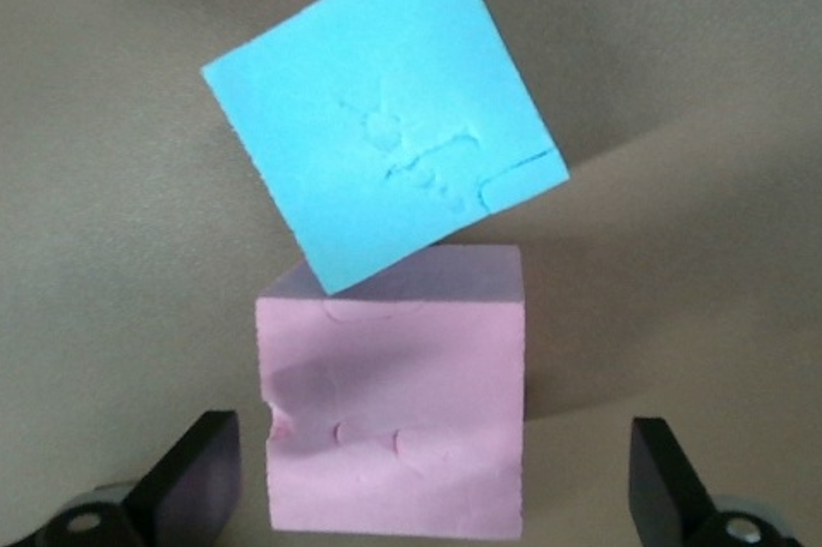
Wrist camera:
distance, fingertips to the pink block at pixel column 400, row 408: 2 centimeters
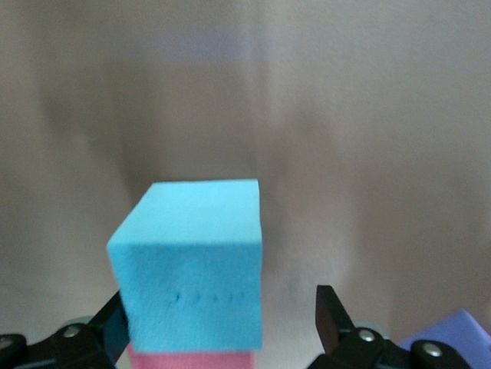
distance, fingertips to the light blue foam cube at pixel column 192, row 260: 7 centimeters
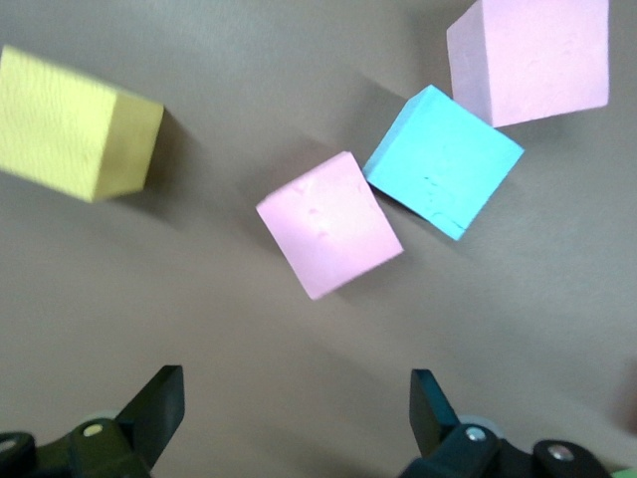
distance, fingertips to the pink block: 9 centimeters
